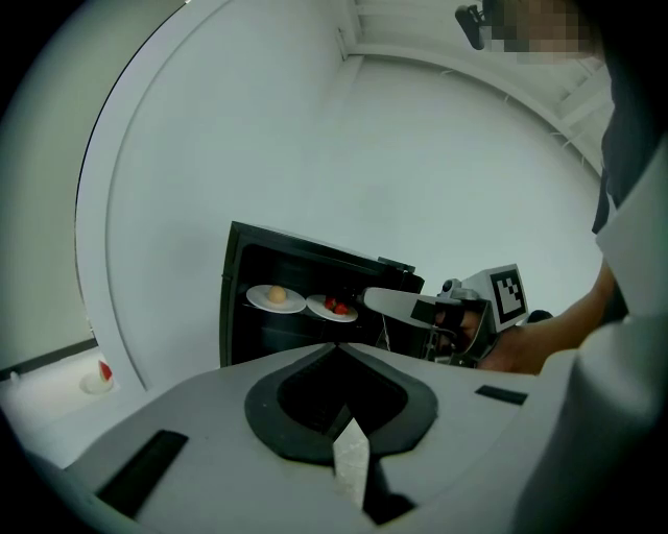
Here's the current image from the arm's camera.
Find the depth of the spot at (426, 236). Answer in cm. I'd estimate 87.1 cm.
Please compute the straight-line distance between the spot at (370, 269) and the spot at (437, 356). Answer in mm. 220 mm or so.
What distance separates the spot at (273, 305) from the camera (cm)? 36.0 cm.
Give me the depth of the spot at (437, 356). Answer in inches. It's roughly 5.5 in from the lens.
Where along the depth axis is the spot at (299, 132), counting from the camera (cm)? 78.7 cm, roughly.
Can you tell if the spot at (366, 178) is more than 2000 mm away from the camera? No
